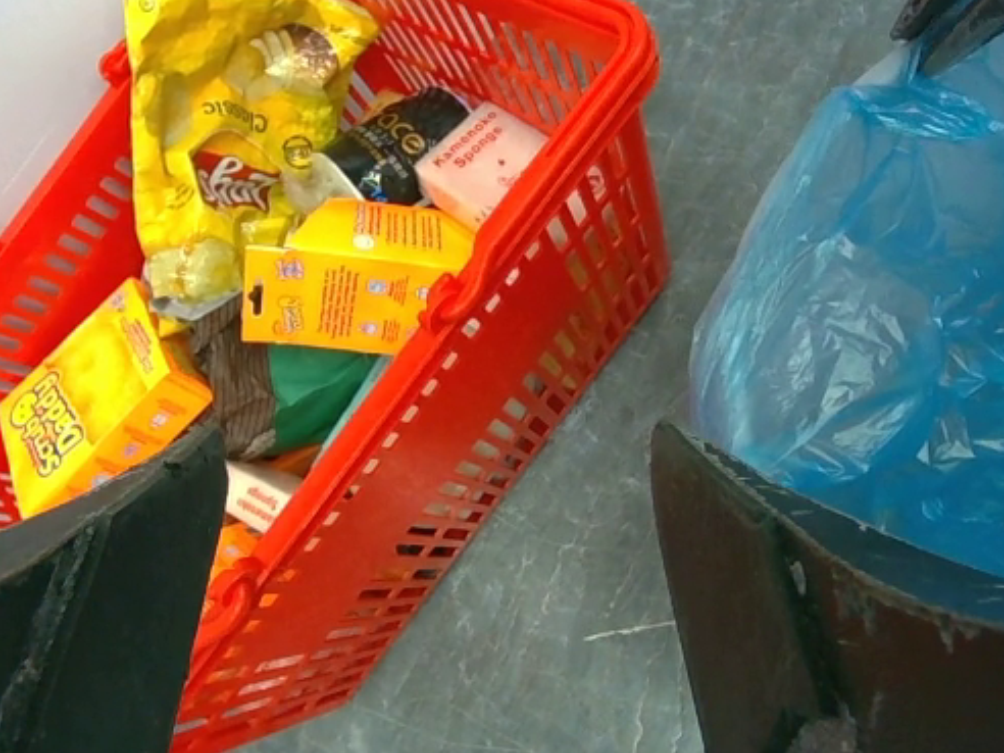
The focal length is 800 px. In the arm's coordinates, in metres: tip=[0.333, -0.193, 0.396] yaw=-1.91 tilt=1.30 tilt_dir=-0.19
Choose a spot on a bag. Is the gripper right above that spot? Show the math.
Bag: at (927, 300)
Spot straight below the gripper: (753, 602)
Error right in the picture ≈ 0.095 m
Error up in the picture ≈ 0.060 m
Picture right, in the arm's axes = (cos(yaw), sin(yaw)) = (cos(-1.91), sin(-1.91)) = (-0.333, -0.943)
Picture up, in the arm's axes = (-sin(yaw), cos(yaw)) = (0.943, -0.333)
Move = error right * picture right + error up * picture up = 0.095 * (-0.333, -0.943) + 0.060 * (0.943, -0.333) = (0.025, -0.110) m
New position = tip + move = (0.333, -0.193) + (0.025, -0.110) = (0.358, -0.303) m
Length of the move = sqrt(0.025^2 + (-0.110)^2) = 0.113 m
Lined up (within 0.02 m)? 0.113 >= 0.02, so no
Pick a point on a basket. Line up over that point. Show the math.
Basket: at (476, 362)
Spot straight below the gripper: (753, 602)
Error right in the picture ≈ -0.089 m
Error up in the picture ≈ 0.104 m
Picture right, in the arm's axes = (cos(yaw), sin(yaw)) = (cos(-1.91), sin(-1.91)) = (-0.333, -0.943)
Picture up, in the arm's axes = (-sin(yaw), cos(yaw)) = (0.943, -0.333)
Move = error right * picture right + error up * picture up = -0.089 * (-0.333, -0.943) + 0.104 * (0.943, -0.333) = (0.128, 0.049) m
New position = tip + move = (0.333, -0.193) + (0.128, 0.049) = (0.461, -0.144) m
Length of the move = sqrt(0.128^2 + 0.049^2) = 0.137 m
Lined up before the move (within 0.02 m)? 0.137 >= 0.02, so no
